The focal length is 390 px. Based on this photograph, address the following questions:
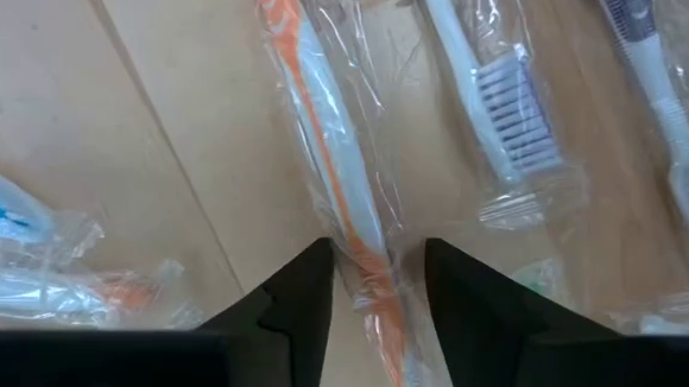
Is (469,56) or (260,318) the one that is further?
(469,56)

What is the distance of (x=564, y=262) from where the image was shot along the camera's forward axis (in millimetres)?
105

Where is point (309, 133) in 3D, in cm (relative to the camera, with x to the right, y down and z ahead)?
(-0.9, -1.5, 9.8)

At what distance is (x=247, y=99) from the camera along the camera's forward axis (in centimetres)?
9.7

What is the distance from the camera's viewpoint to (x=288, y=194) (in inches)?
3.96

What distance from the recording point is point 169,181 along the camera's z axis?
99mm

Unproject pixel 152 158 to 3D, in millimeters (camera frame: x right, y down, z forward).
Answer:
(-49, -9, 98)

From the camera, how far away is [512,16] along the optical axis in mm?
95

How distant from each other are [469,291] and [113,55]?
0.327 ft

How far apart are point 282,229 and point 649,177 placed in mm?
98

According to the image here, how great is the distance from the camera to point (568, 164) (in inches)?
3.97

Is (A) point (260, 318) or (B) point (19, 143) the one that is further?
(B) point (19, 143)

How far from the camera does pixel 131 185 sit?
0.326 ft

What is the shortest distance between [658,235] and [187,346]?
11.9cm

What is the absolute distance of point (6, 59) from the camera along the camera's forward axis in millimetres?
94

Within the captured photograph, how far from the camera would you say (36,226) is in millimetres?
100

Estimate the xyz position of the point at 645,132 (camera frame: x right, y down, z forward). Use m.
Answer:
(0.078, -0.016, 0.099)

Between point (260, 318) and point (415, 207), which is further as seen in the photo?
point (415, 207)

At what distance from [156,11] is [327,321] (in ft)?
0.28

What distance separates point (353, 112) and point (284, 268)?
42 mm

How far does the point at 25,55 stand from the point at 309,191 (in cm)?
7.8
